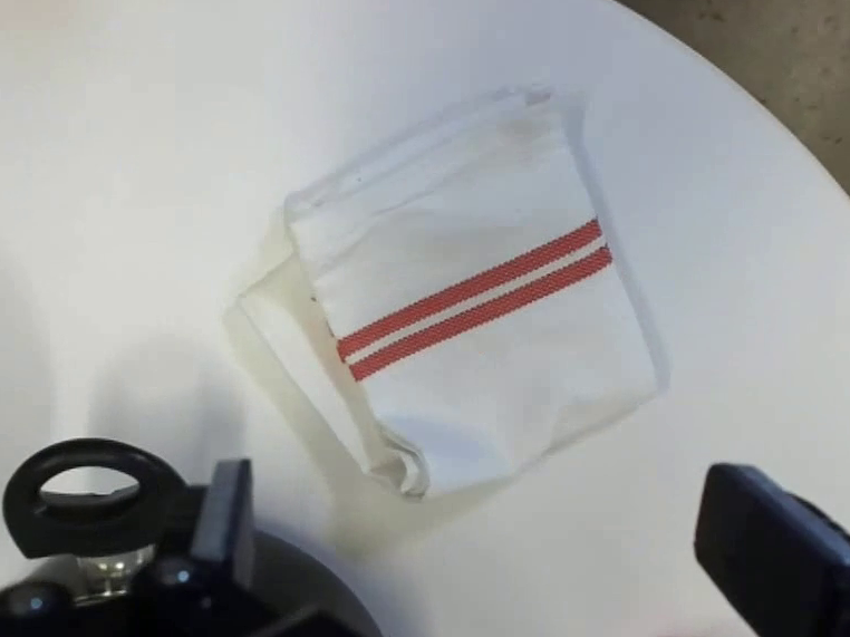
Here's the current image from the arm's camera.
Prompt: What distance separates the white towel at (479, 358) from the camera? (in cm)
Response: Roughly 43.5 cm

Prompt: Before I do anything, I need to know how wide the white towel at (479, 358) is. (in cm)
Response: Roughly 17.6 cm

